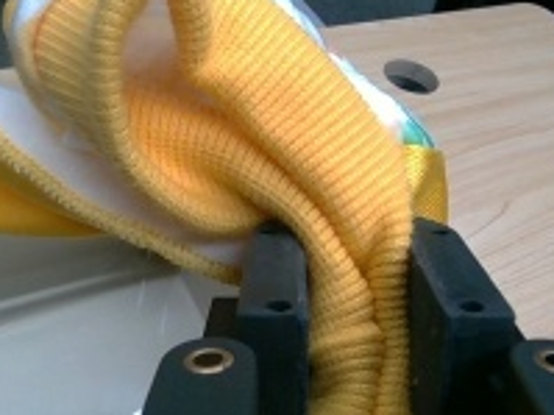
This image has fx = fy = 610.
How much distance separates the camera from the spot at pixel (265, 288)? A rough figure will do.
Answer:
Close to 8 cm.
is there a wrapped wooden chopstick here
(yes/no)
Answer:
No.
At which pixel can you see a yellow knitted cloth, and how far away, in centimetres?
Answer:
(257, 132), 9 cm
